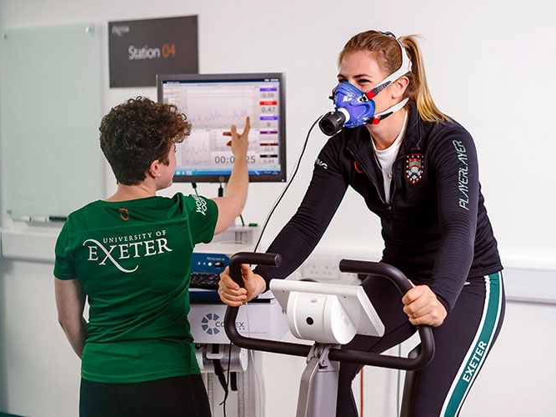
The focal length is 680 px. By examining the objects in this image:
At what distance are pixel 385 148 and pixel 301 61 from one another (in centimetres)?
108

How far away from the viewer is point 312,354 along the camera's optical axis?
1347mm

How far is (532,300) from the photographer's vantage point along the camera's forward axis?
248cm

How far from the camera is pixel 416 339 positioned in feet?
8.80

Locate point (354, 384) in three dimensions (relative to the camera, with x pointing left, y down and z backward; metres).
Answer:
(-0.31, 0.70, -2.73)

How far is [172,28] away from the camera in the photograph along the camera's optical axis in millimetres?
2903

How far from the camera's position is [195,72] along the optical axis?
9.50 ft

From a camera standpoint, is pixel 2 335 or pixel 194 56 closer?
pixel 194 56

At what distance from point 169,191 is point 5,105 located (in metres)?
1.00

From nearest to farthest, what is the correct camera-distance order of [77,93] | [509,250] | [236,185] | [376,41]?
[376,41]
[236,185]
[509,250]
[77,93]

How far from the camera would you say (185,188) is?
2.96 metres

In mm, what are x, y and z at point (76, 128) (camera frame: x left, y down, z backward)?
(941, -372, -3113)

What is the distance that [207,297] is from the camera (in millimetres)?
1923

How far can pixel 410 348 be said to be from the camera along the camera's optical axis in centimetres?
269

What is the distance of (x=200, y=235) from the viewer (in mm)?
1781

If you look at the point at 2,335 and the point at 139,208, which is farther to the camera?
the point at 2,335

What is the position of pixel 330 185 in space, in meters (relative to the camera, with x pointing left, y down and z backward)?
(-0.14, -0.06, -1.81)

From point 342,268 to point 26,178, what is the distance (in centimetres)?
247

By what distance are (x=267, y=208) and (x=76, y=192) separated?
37.6 inches

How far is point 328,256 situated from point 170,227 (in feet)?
3.65

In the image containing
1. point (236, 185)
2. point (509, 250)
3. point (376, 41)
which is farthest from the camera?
point (509, 250)

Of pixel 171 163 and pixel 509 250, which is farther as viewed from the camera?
pixel 509 250

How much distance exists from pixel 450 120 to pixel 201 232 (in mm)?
692
